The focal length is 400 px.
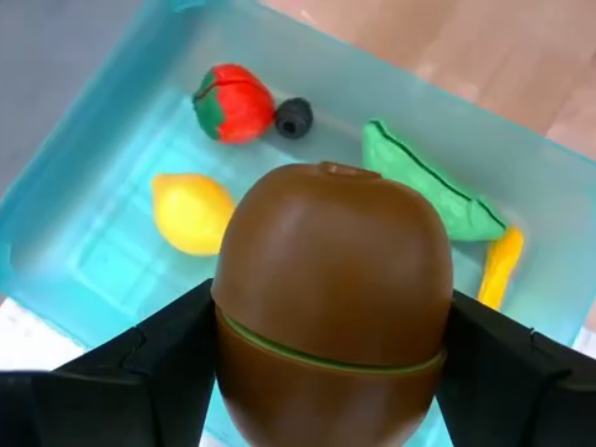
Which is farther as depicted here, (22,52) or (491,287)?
(22,52)

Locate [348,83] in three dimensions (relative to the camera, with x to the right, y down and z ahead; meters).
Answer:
(0.030, -0.084, 0.243)

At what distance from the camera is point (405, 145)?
221 mm

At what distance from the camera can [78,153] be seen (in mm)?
217

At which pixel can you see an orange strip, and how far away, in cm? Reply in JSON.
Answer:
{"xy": [499, 263], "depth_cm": 23.0}

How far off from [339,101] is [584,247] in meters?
0.17

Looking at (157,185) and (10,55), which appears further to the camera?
(10,55)

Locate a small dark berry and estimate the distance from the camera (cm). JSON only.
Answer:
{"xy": [293, 118], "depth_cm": 24.0}

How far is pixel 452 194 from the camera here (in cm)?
21.9

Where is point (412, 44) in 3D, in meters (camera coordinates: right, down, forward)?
(0.078, -0.122, 0.277)

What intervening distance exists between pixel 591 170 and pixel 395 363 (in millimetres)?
220

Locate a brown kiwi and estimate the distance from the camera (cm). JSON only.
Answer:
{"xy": [330, 298], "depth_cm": 6.6}

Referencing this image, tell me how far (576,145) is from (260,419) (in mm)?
275

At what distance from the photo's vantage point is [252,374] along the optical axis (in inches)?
2.83

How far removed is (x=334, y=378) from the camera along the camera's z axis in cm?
6.6

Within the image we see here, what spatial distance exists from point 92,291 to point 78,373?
0.20m

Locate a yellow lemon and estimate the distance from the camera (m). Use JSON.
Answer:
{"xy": [189, 211], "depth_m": 0.207}

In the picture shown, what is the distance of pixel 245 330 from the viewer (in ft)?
0.25

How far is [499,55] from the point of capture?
0.27 metres

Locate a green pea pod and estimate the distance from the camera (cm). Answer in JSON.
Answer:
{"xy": [431, 186], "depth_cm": 22.1}

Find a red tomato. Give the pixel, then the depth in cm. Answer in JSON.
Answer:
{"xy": [234, 102], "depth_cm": 22.1}

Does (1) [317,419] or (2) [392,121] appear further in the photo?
(2) [392,121]

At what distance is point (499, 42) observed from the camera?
0.28m
